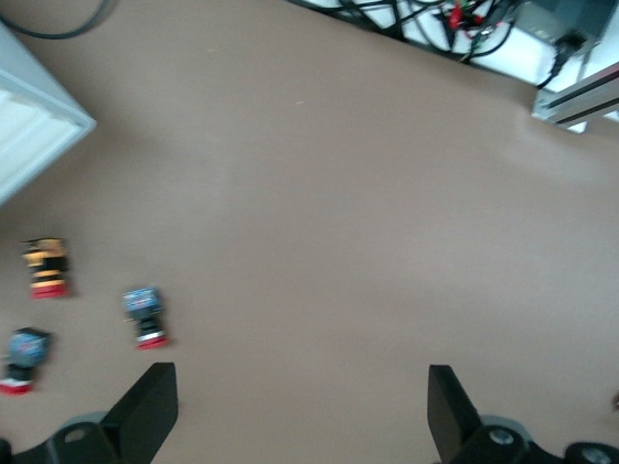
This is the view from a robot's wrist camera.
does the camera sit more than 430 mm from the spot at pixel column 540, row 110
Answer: Yes.
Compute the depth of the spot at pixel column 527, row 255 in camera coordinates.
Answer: 605 mm.
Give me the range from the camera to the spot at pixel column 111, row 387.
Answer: 584 mm.
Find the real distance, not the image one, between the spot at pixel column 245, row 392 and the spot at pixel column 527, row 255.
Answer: 446 mm.
